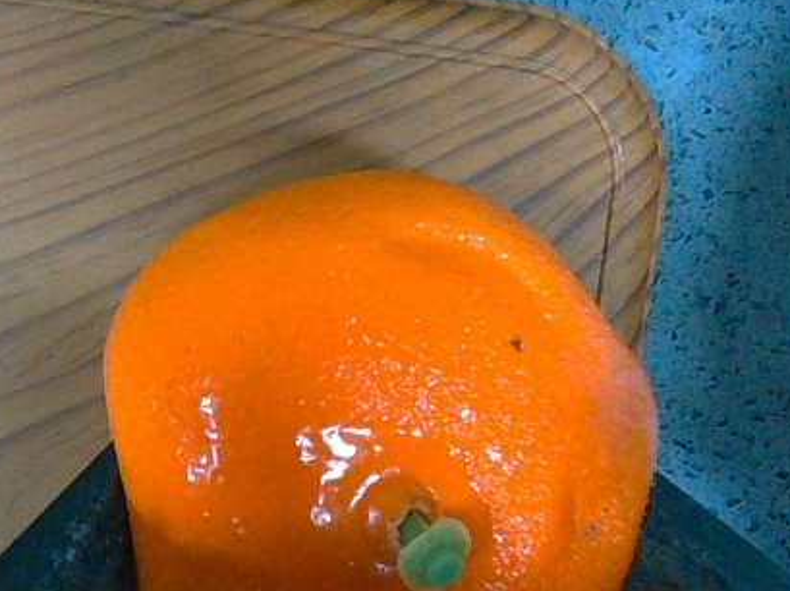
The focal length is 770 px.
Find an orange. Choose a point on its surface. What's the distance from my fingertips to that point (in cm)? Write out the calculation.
Where the fingertips would meet: pixel (368, 466), depth ≈ 10.2 cm
Orange: pixel (358, 362), depth ≈ 7.7 cm
Forward = object depth − fingertip depth = 7.7 − 10.2 = -2.5 cm
Right of the fingertips ≈ -0.4 cm
Down from the fingertips ≈ -1.5 cm
Total distance = √(forward² + right² + down²) = √((-2.5)² + (-0.4)² + (-1.5)²) = 2.9 cm
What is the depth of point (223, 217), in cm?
9.2
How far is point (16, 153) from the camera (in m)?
0.131
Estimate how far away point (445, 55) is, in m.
0.135
